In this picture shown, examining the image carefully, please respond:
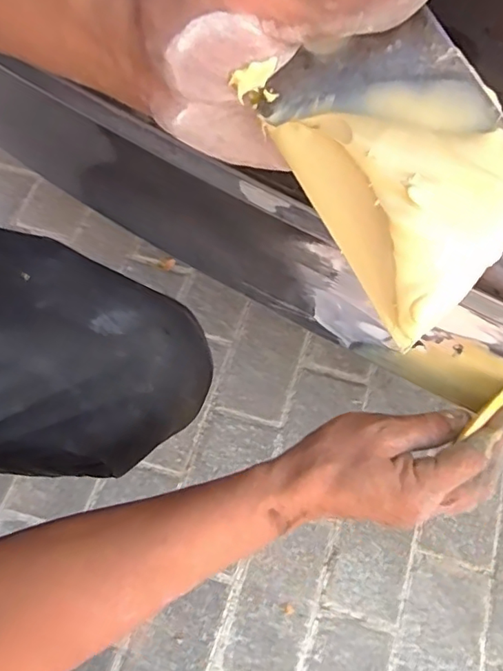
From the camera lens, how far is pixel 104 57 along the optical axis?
0.271 meters

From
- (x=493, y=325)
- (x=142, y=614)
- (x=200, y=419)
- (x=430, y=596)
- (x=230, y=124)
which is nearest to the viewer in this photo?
(x=230, y=124)

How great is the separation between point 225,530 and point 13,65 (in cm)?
32.9

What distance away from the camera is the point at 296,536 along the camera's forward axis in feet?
2.088

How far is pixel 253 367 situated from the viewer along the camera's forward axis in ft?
2.421

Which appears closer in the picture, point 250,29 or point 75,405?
point 250,29

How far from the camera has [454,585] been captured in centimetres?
60.0

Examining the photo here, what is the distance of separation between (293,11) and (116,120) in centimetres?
17.5

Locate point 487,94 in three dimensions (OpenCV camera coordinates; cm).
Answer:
(8.3, -8.3, 18.5)

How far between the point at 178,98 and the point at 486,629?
62.9cm

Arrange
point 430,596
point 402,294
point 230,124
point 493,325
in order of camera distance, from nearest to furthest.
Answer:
point 402,294
point 230,124
point 493,325
point 430,596

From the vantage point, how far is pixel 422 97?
199mm

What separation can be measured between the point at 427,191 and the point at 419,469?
0.206 metres

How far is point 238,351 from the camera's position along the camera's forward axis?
0.751m

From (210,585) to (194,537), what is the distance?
332mm

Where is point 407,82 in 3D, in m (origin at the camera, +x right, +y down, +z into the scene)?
(0.059, -0.094, 0.203)

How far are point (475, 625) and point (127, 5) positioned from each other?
66.0cm

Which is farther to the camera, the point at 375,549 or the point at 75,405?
the point at 375,549

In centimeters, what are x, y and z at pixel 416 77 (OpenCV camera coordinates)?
(6.2, -9.5, 20.0)

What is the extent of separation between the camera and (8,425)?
400 millimetres

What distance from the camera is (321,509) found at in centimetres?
34.1

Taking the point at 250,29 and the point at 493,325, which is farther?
the point at 493,325

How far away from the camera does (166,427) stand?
460 millimetres
